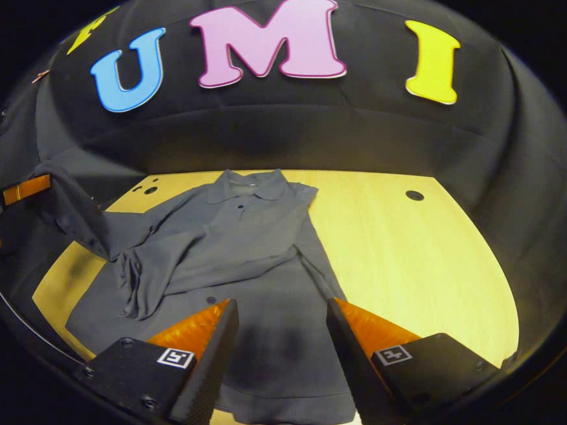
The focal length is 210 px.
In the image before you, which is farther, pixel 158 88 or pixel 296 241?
pixel 158 88

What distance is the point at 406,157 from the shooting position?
0.536 m

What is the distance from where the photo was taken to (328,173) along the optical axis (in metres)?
0.614

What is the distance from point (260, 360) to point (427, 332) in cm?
23.0

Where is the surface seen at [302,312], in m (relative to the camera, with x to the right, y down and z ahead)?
(0.027, 0.153, 0.251)

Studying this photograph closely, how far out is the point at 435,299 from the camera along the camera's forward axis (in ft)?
0.761

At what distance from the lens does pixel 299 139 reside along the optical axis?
553mm

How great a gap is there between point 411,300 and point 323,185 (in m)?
0.400

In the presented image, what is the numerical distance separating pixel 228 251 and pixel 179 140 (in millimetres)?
489

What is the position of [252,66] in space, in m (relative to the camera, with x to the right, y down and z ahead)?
(-0.070, -0.396, 0.376)

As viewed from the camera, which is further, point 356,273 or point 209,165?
point 209,165

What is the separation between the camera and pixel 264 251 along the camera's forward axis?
12.95 inches

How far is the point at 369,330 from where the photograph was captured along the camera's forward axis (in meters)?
0.091

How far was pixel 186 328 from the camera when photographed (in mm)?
91

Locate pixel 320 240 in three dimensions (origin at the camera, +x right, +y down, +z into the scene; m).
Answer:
(0.069, 0.058, 0.381)

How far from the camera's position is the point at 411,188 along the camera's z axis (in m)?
0.516

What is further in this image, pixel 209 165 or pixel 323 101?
pixel 209 165

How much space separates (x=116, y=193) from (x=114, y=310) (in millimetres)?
771

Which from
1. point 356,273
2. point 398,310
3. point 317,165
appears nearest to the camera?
point 398,310

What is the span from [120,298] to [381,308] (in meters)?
0.421

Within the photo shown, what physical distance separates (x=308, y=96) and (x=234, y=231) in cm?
40.5

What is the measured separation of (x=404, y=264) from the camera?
1.003 feet

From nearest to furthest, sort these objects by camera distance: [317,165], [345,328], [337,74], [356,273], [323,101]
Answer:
[345,328], [356,273], [337,74], [323,101], [317,165]
